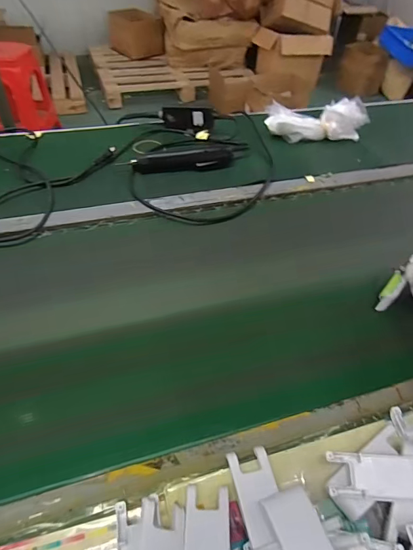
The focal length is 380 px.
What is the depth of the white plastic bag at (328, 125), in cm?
87.5
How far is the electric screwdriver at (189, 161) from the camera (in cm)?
76.7
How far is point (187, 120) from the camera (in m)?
0.854
